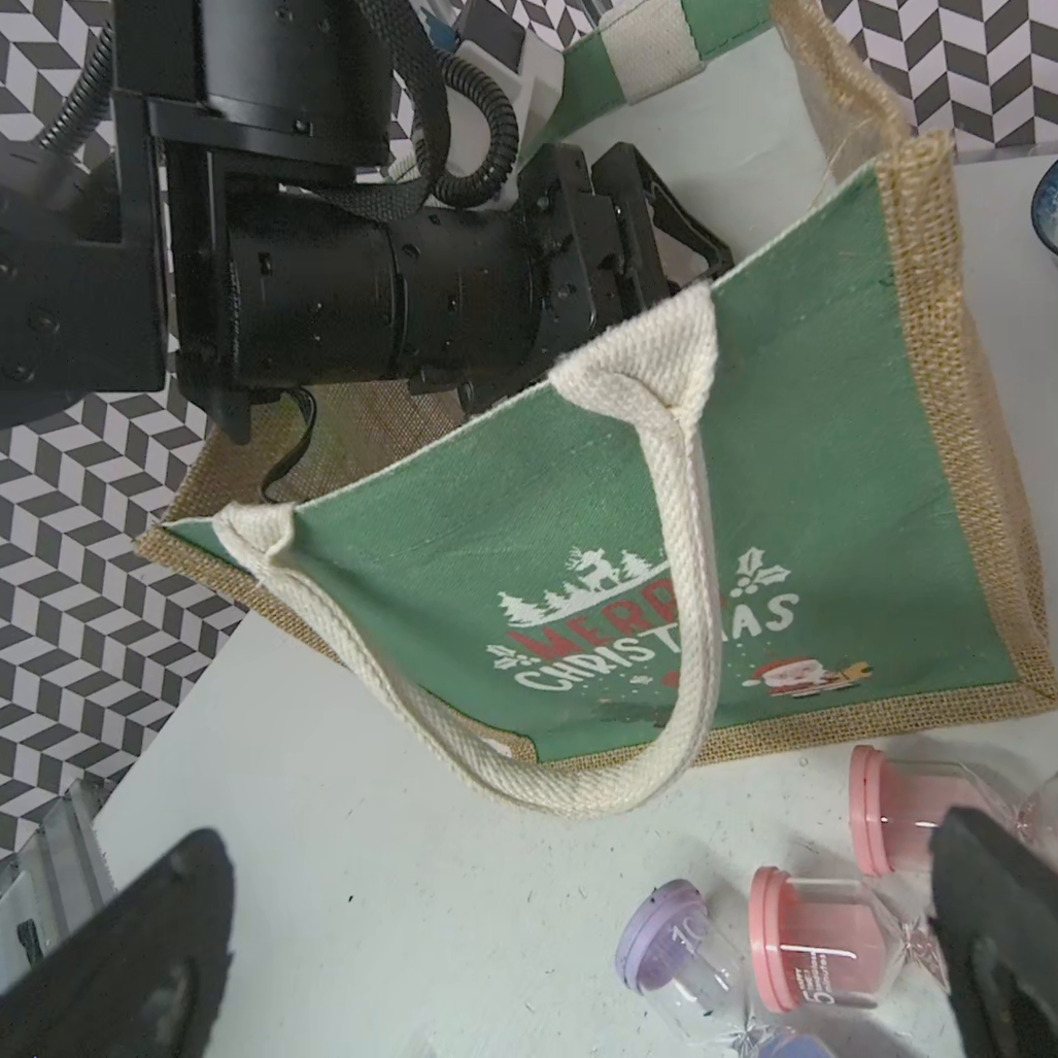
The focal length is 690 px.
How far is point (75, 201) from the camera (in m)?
0.185
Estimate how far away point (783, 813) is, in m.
0.306
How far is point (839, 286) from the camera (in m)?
0.148
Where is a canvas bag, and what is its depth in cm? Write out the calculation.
Location: (711, 557)
Edges: (453, 766), (956, 222)
Span in the image = √((956 − 453)² + (766 − 222)²) = 741 px
Actual span ≈ 20.6 cm
Distance from the camera = focal length × actual span / span in the image = 690 × 20.6 / 741 = 19.2 cm
